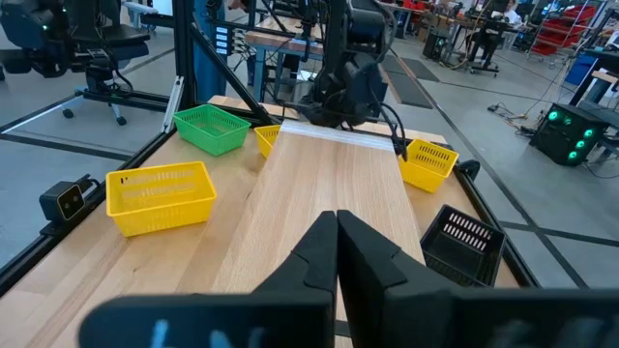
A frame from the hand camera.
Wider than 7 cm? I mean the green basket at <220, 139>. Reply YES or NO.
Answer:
YES
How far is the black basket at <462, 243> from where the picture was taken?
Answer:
58.4 cm
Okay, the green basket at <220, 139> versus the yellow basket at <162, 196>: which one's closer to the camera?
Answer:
The yellow basket
